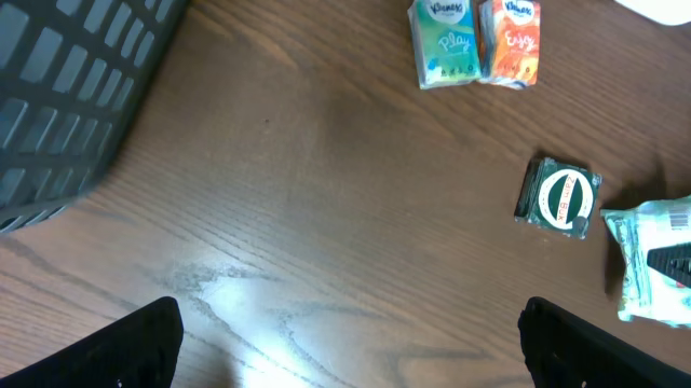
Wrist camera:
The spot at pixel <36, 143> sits 18.5 cm from the camera.
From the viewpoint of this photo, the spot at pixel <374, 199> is 32.9 cm away.
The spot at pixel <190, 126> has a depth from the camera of 30.8 cm.
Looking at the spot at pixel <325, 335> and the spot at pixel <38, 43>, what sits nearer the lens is the spot at pixel <38, 43>.
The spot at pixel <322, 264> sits 32.5 cm from the camera.
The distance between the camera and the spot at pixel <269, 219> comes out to 31.8 cm.
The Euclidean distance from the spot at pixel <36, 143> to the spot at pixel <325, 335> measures 25.8 cm.
